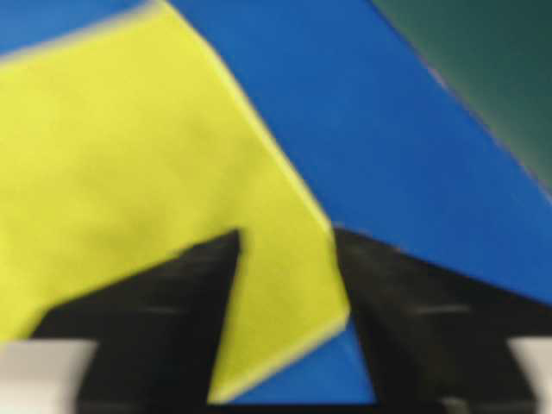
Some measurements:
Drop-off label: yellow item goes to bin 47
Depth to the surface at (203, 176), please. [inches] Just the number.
14

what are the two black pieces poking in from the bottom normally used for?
They're used to grip and pick up objects.

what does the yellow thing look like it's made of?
Some kind of fabric

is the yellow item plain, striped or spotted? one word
Plain

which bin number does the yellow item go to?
The yellow item goes to bin 47.

